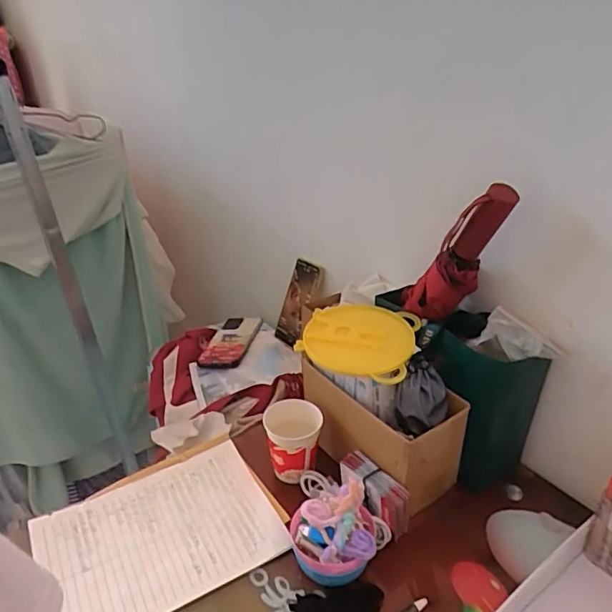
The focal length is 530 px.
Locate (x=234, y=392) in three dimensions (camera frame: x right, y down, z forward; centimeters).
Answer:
(-11.4, 13.9, 84.3)

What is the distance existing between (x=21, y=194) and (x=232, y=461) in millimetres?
518

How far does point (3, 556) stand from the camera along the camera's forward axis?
282mm

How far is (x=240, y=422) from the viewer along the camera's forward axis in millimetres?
798

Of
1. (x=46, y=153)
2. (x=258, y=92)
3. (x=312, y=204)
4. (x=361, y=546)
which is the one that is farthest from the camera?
(x=312, y=204)

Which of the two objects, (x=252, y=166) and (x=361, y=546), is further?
(x=252, y=166)

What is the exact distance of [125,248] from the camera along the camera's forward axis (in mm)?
979

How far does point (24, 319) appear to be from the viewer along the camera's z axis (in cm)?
91.1

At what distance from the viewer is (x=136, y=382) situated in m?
1.09

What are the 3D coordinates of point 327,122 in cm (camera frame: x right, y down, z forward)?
(3.7, -30.9, 88.5)

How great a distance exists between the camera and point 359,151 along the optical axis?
1043 millimetres

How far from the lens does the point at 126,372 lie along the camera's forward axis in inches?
41.75

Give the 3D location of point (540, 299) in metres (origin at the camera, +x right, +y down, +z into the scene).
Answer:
(0.278, -0.007, 0.622)

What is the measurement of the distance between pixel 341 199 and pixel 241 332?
43.1cm

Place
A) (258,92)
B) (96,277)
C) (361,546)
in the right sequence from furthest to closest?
1. (96,277)
2. (258,92)
3. (361,546)

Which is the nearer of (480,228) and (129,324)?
(480,228)

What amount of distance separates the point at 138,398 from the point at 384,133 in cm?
73.6

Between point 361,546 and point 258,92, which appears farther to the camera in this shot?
point 258,92

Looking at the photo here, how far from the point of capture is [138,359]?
1.06 meters

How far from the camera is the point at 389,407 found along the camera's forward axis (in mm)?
614

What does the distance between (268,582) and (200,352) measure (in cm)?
45.6

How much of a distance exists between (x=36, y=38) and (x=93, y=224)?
59.1 cm

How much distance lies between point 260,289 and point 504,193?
106.9 centimetres
